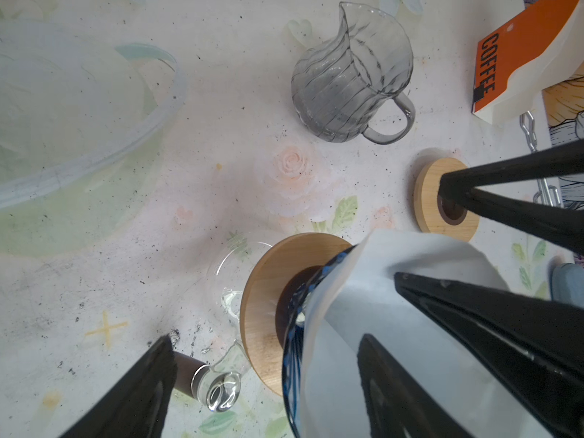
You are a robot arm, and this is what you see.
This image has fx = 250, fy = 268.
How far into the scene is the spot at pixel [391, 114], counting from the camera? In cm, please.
36.4 cm.
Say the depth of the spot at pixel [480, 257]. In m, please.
0.116 m.
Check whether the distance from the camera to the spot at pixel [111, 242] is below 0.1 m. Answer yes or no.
No.
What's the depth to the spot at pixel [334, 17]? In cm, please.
32.7 cm.
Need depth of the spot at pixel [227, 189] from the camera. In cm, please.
26.1 cm.
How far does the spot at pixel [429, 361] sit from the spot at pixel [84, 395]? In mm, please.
272 mm.
